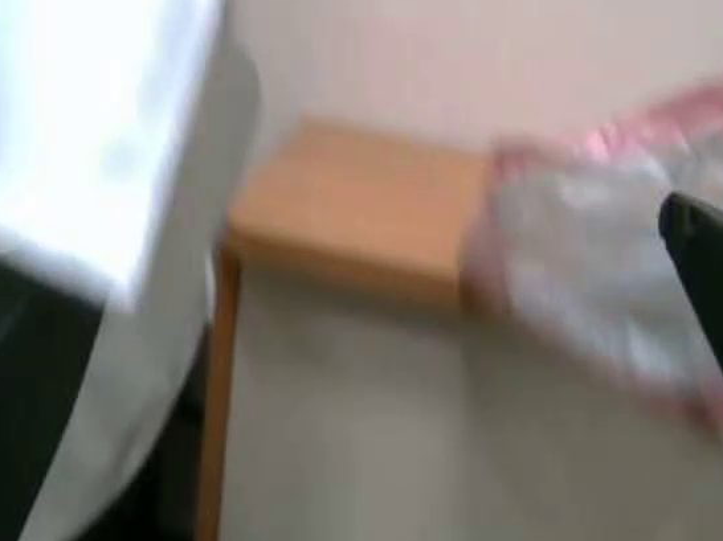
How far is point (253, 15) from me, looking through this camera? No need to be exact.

25 inches.

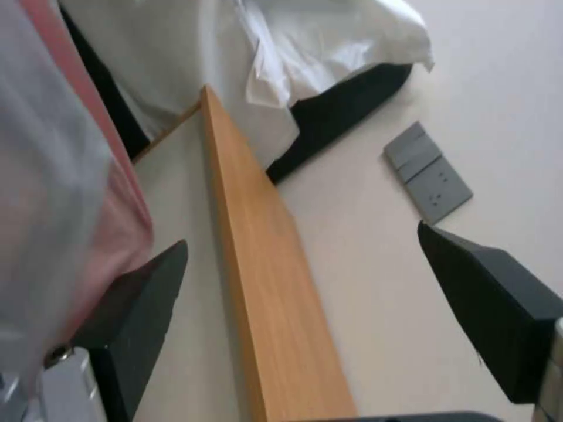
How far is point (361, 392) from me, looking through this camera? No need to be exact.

20 inches.

